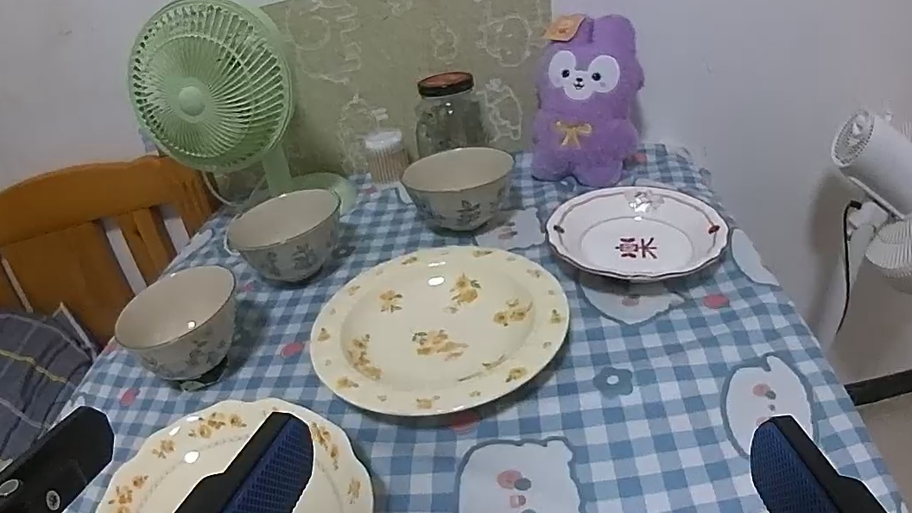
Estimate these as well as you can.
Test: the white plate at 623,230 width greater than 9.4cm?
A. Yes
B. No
A.
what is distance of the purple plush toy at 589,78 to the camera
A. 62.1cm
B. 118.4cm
A.
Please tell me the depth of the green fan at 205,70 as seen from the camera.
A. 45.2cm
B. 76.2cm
A.
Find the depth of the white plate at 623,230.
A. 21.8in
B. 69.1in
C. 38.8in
A.
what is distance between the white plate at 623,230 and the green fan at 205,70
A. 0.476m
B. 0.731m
A.
